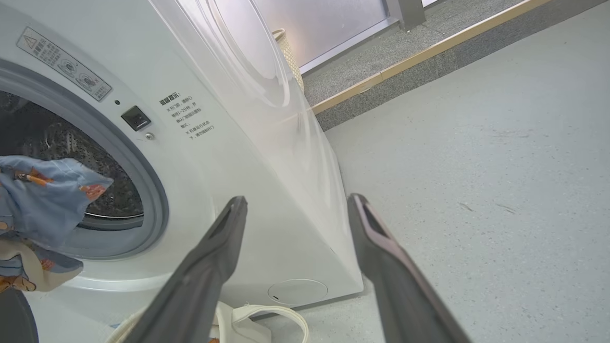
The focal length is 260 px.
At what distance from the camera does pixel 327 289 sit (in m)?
0.479

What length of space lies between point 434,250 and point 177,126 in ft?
1.661

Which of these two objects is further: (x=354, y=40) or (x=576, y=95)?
(x=354, y=40)

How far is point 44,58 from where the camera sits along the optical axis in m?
0.219

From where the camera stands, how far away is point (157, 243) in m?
0.413

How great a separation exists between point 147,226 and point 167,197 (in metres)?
0.075

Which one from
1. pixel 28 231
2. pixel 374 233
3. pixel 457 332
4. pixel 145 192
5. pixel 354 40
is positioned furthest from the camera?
pixel 354 40

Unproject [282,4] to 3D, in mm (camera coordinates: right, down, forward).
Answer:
(-96, -704, 1056)

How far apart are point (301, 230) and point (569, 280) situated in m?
0.419

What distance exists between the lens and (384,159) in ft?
2.487

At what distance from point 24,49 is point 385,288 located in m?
0.347

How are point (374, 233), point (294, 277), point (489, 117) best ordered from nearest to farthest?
1. point (374, 233)
2. point (294, 277)
3. point (489, 117)

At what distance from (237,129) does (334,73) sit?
0.897 metres

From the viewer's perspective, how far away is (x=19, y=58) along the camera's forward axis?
21.7 centimetres

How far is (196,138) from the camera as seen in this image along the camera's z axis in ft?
0.864

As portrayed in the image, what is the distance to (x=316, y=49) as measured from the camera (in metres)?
1.177

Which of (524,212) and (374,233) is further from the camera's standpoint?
(524,212)

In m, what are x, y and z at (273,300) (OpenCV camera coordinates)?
(-0.062, 0.253, 0.503)

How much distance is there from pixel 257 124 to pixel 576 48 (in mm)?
969

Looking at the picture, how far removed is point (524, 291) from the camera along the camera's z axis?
404mm

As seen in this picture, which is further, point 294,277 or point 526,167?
point 526,167

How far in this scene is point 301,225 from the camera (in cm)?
35.8

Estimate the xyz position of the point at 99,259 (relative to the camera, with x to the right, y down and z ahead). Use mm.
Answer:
(-357, 153, 427)
